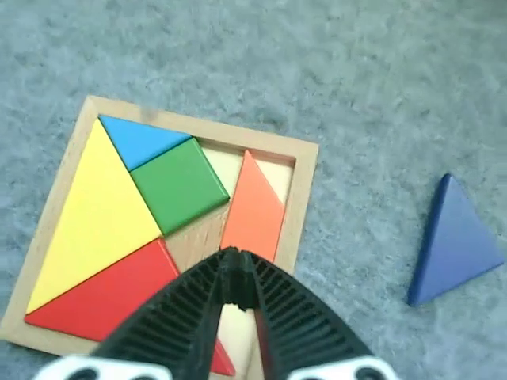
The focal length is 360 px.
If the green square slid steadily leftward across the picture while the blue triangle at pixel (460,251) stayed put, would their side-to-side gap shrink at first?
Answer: no
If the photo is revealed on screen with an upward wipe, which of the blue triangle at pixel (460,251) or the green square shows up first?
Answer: the blue triangle
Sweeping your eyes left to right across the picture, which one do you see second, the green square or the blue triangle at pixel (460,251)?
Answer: the blue triangle
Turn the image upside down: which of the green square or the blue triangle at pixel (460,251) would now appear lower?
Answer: the green square
